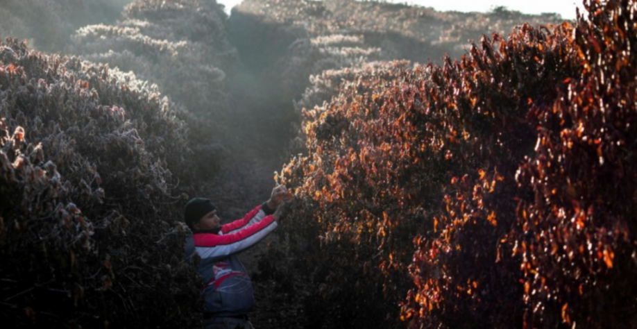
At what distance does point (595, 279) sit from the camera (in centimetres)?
427

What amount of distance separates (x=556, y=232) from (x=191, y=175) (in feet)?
41.6

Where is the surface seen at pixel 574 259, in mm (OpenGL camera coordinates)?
(1953, -727, -4312)

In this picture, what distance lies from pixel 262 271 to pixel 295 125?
983cm

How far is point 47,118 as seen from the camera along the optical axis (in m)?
8.50

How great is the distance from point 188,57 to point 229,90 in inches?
105

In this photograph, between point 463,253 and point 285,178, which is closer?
point 463,253

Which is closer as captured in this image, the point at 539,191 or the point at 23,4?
the point at 539,191

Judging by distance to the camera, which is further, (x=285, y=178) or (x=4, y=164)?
(x=285, y=178)

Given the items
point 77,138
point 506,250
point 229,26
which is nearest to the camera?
point 506,250

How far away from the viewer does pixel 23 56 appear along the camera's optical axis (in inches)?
424

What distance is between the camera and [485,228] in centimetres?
559

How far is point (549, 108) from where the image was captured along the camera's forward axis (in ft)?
16.5

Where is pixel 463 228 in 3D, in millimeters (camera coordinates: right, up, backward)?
(1461, -648, -5715)

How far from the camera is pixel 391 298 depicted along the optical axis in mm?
8320

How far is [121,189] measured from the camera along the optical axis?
25.7 ft

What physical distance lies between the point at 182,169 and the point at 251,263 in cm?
307

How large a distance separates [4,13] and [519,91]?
70.9ft

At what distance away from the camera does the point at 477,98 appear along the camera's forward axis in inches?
239

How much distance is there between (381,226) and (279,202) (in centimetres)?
174

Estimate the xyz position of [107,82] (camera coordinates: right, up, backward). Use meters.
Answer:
(-4.80, 1.87, -12.87)

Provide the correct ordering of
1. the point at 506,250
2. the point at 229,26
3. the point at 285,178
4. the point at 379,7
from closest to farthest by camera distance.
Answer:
the point at 506,250 → the point at 285,178 → the point at 229,26 → the point at 379,7

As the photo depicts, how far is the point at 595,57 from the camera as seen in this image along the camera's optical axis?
4.77 meters
